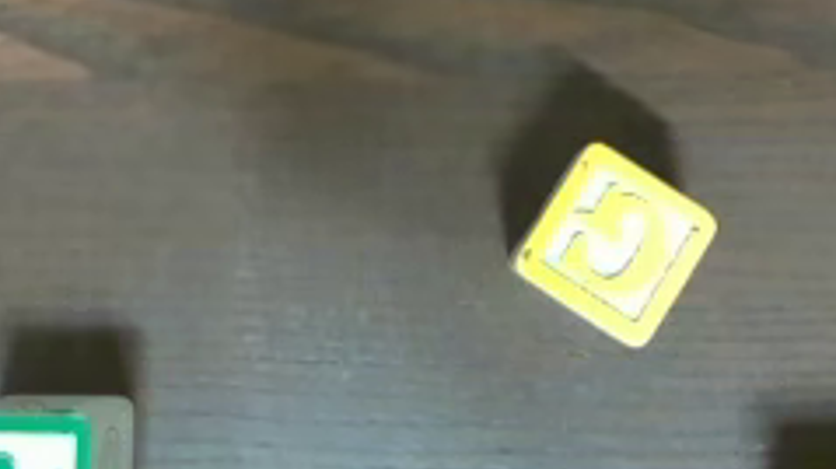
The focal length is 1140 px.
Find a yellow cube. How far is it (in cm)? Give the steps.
Location: (613, 246)
Endpoints: (551, 203), (680, 287)
Apparent span = √((680 − 551)² + (287 − 203)²) = 154 px
Actual span ≈ 3.0 cm
Distance = focal length × actual span / apparent span = 1140 × 3.0 / 154 = 22.2 cm
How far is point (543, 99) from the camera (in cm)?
25.7
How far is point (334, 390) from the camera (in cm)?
24.8
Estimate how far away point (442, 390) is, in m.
0.248
